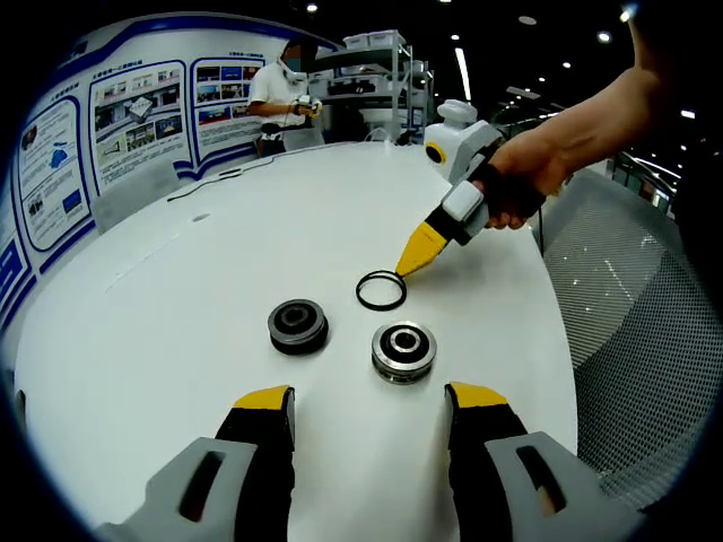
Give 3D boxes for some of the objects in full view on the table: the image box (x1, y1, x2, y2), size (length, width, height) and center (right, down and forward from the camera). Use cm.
1. silver metal bearing: [372, 321, 437, 384], [3.8, 3.7, 2.1], [2.7, 5.4, 14.4] cm
2. silver metal bearing: [268, 299, 329, 355], [3.9, 3.6, 2.1], [-4.5, 4.3, 16.1] cm

